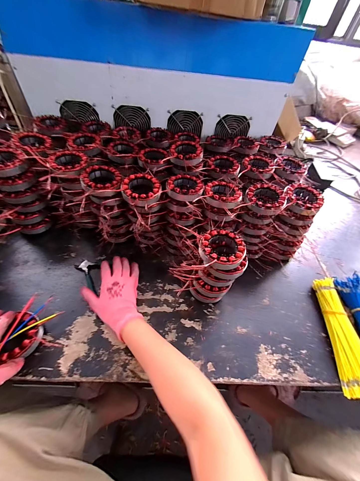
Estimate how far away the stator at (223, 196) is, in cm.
45.8
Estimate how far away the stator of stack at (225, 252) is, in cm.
38.7
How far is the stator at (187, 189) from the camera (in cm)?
45.7
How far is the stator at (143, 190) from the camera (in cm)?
44.5
